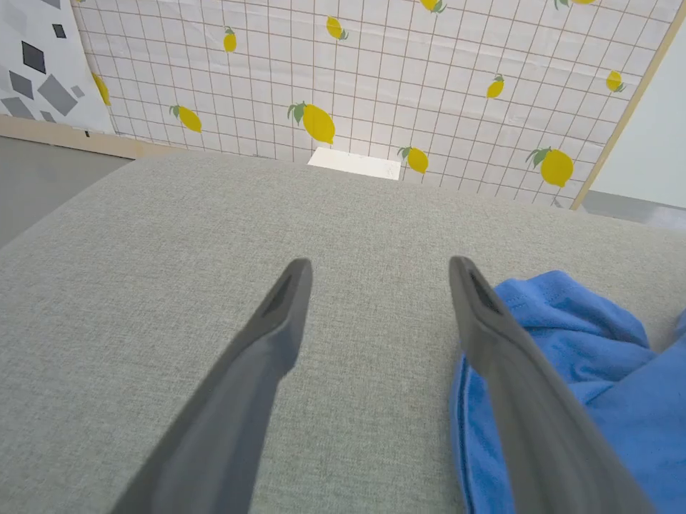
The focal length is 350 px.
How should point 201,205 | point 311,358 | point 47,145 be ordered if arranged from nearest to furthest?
point 311,358 < point 201,205 < point 47,145

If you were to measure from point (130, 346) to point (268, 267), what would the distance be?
9.5 centimetres

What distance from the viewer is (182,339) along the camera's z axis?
0.687 feet

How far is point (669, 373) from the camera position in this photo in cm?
16.1

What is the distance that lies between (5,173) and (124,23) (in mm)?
565

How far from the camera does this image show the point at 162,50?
0.798 m

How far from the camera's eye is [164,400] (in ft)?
0.600

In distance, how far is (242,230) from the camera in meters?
0.287

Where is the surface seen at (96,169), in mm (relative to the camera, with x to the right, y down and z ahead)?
(-692, -248, 1002)

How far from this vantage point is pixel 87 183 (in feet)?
3.143

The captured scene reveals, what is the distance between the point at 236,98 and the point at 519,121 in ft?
2.189

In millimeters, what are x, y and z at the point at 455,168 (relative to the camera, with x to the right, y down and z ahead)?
(283, -225, 847)

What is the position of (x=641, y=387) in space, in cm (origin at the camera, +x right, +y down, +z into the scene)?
(14.9, 6.6, 16.2)

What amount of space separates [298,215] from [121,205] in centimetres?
15.5

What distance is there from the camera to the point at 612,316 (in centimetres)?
19.9

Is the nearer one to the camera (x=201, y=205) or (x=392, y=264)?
(x=392, y=264)

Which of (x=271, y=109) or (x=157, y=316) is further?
(x=271, y=109)

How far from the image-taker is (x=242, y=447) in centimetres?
6.5

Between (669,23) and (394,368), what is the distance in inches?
33.74

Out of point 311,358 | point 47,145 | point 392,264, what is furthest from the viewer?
point 47,145

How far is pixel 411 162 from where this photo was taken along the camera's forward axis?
2.823ft

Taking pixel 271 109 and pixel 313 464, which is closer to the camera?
pixel 313 464

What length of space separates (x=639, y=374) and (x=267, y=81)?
0.853 meters
